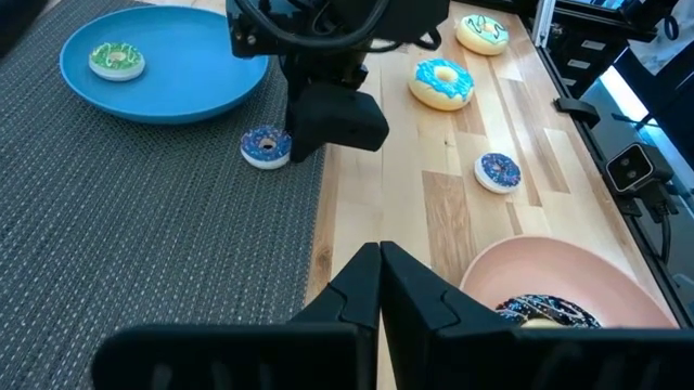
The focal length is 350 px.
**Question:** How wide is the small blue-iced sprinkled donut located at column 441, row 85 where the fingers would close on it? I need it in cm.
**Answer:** In reality, the small blue-iced sprinkled donut located at column 441, row 85 is 7.7 centimetres wide.

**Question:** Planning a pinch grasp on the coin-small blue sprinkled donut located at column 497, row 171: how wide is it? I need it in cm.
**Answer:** The real-world width of the coin-small blue sprinkled donut located at column 497, row 171 is close to 4.8 centimetres.

